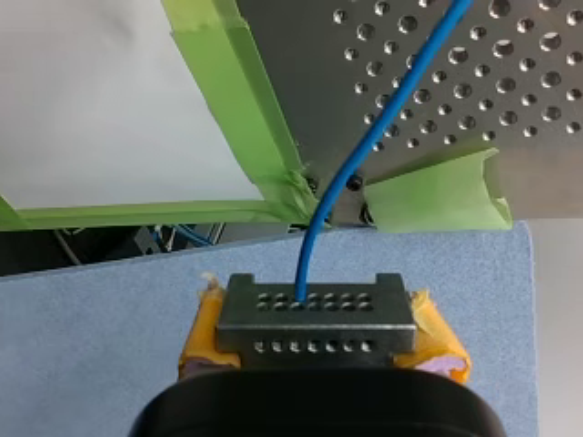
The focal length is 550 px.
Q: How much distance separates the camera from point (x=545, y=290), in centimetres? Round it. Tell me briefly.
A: In camera coordinates, point (x=545, y=290) has a depth of 60 centimetres.
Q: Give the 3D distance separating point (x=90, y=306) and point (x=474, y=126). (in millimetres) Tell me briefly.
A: Point (x=474, y=126) lies at a distance from point (x=90, y=306) of about 331 millimetres.
